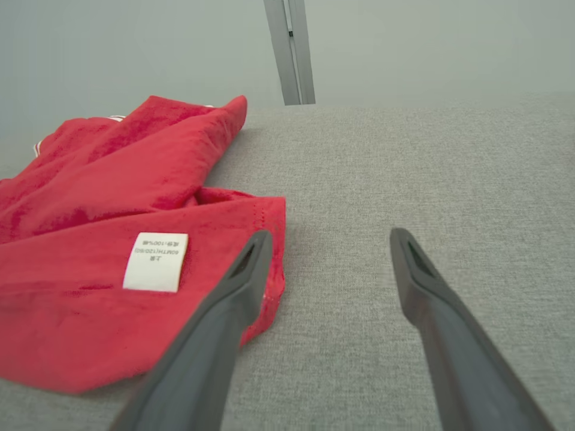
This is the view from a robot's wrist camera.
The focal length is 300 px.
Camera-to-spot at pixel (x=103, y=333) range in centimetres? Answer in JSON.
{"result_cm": 15.3}
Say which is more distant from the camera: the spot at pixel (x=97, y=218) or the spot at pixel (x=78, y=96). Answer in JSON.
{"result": "spot at pixel (x=78, y=96)"}
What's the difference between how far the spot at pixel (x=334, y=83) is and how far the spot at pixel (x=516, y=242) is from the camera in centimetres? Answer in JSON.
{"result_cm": 48.8}
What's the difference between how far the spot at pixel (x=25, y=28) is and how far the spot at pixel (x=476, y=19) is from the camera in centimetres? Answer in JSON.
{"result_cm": 19.8}
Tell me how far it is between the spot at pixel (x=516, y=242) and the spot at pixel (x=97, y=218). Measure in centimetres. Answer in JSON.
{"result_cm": 26.4}
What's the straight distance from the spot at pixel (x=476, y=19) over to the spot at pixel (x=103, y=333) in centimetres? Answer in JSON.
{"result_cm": 71.9}
